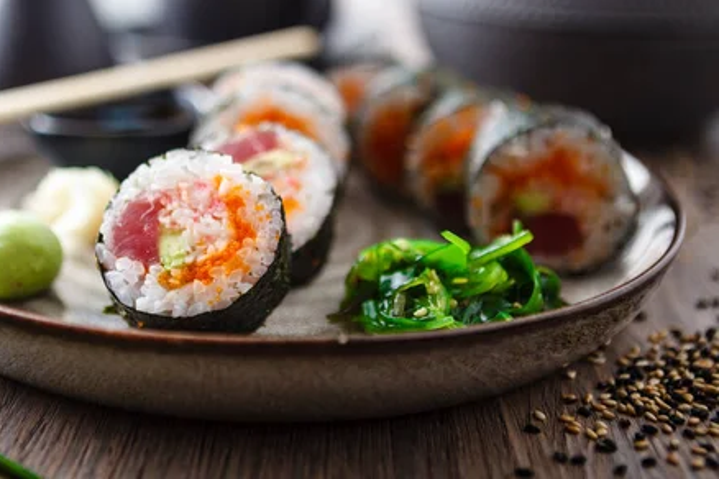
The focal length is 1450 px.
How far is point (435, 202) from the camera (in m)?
0.493
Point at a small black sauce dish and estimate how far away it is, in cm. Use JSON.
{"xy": [115, 132], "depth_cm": 50.6}
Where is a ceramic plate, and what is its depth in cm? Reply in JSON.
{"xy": [209, 363], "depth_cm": 35.5}
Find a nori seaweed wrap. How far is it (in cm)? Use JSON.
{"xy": [194, 245], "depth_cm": 39.5}
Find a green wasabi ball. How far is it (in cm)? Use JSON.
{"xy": [13, 256], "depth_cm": 42.1}
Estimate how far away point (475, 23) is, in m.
0.555
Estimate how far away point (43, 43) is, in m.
0.581
